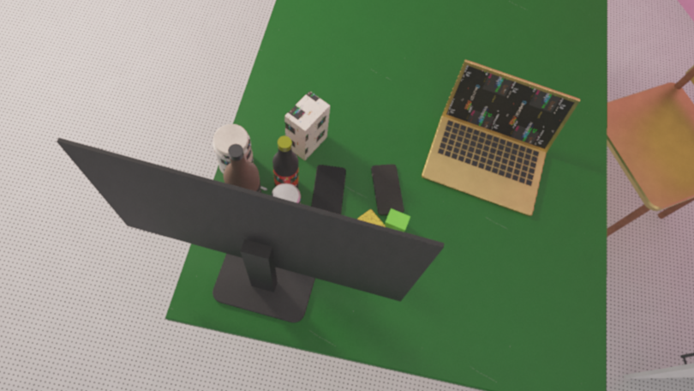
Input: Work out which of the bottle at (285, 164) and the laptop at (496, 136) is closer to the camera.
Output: bottle
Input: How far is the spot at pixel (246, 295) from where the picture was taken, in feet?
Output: 4.1
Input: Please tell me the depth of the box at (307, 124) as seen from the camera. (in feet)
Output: 4.2
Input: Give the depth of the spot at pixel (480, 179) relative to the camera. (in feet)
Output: 4.7
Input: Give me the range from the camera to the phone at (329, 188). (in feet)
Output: 4.5
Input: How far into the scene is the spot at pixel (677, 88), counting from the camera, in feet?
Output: 6.7
